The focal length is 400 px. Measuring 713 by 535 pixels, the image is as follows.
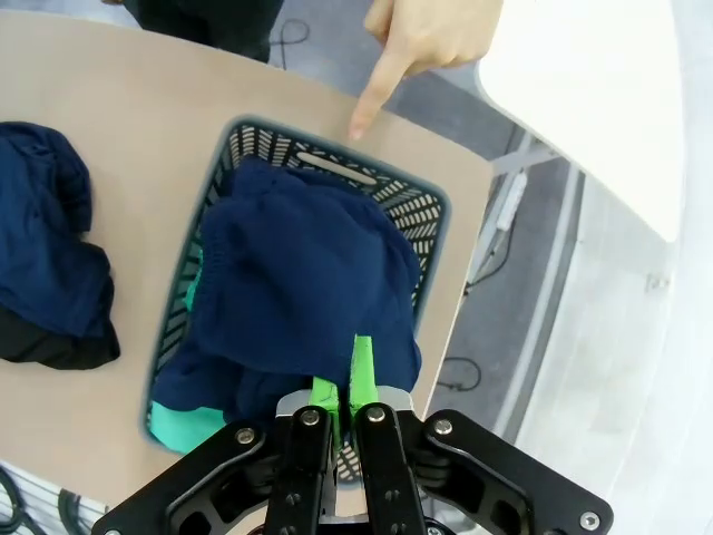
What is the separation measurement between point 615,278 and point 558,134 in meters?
1.022

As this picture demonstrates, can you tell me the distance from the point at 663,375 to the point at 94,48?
61.05 inches

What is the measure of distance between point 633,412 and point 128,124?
4.819ft

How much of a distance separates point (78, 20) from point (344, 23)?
125.2cm

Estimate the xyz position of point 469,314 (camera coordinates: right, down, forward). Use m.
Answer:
(0.448, 0.148, 1.553)

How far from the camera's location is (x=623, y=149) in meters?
0.627

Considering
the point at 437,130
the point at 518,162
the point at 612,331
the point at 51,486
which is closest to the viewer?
the point at 51,486

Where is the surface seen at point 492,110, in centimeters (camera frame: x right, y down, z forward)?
(58.9, -71.3, 157.6)

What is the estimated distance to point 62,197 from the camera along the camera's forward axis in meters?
0.346

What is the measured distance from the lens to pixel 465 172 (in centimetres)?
51.9

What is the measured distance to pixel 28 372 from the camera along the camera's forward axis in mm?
366

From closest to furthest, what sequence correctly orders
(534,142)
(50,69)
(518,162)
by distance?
(50,69) → (518,162) → (534,142)

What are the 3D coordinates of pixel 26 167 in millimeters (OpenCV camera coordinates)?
(-331, -110, 299)

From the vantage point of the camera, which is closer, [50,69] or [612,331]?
[50,69]

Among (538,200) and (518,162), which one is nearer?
(518,162)

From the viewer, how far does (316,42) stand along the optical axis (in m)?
1.355

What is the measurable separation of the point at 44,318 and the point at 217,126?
28.8cm

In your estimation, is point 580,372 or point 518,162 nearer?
point 518,162

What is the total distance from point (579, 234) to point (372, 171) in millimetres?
1569

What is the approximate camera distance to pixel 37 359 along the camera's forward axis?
1.148ft

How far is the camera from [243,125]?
328 mm

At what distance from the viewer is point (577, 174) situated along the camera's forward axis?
1.673 m

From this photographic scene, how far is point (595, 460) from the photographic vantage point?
3.636ft
